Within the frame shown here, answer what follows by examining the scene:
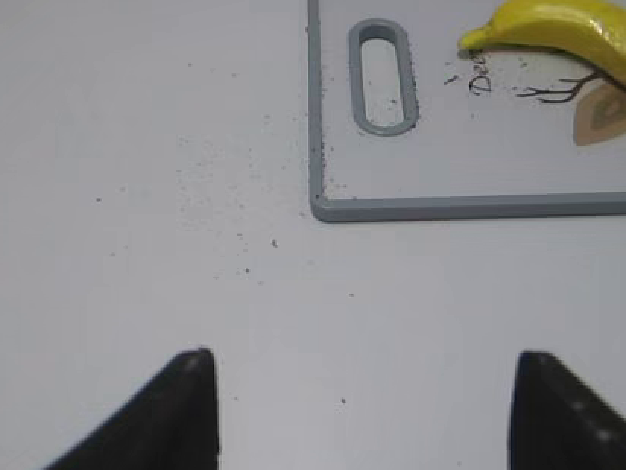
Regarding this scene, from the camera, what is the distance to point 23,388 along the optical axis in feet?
1.195

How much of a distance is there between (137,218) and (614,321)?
0.851 feet

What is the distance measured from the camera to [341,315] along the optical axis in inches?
14.83

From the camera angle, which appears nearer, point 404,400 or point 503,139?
point 404,400

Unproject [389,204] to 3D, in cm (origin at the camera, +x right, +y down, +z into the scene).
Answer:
(4.3, -1.7, 41.0)

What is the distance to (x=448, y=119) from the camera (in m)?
0.449

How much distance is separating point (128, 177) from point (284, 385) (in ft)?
0.543

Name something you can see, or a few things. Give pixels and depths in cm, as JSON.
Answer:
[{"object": "cutting board", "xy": [544, 206], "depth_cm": 40.5}]

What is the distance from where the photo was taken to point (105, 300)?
15.41 inches

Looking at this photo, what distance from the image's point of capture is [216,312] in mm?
383

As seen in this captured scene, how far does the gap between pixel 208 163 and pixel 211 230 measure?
0.165ft

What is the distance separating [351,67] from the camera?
48.1 cm

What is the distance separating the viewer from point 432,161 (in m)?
0.430

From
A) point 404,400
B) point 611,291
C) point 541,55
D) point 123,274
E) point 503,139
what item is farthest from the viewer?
point 541,55

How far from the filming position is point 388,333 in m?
0.369

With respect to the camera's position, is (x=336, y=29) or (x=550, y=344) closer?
(x=550, y=344)

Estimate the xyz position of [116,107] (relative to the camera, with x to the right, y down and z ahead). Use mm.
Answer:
(-125, -81, 479)

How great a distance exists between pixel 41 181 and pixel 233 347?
6.48 inches
